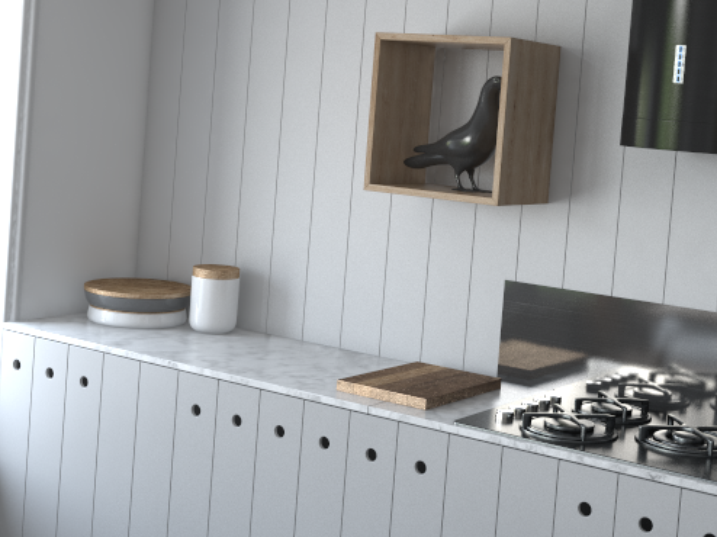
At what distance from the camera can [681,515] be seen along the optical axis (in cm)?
288

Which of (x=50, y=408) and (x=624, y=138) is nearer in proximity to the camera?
(x=624, y=138)

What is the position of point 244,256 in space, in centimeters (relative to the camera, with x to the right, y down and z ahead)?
(-38, -4, 434)

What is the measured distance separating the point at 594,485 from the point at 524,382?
76 centimetres

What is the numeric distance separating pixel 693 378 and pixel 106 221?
211 centimetres

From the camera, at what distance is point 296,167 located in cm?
419

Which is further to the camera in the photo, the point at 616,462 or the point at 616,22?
the point at 616,22

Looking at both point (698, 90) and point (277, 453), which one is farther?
point (277, 453)

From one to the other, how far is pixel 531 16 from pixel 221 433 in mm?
1478

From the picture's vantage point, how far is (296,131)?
4174mm

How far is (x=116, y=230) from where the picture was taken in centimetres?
453

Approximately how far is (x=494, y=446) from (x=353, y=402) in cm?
43

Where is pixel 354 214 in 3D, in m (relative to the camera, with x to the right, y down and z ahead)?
(-0.01, -0.17, 4.06)

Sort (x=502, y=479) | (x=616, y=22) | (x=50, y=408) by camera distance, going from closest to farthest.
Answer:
(x=502, y=479) < (x=616, y=22) < (x=50, y=408)

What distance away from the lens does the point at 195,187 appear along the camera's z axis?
14.6 feet

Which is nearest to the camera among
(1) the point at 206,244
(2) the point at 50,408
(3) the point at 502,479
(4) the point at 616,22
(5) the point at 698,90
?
(5) the point at 698,90

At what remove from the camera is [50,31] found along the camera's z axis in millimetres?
4161

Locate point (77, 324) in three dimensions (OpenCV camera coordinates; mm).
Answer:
(-907, 177, 4240)

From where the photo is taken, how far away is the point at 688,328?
3436 millimetres

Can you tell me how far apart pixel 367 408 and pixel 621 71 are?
1.15 m

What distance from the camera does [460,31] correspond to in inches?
149

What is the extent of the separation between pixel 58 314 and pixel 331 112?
1.15 m

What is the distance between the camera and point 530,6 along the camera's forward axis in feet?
12.0
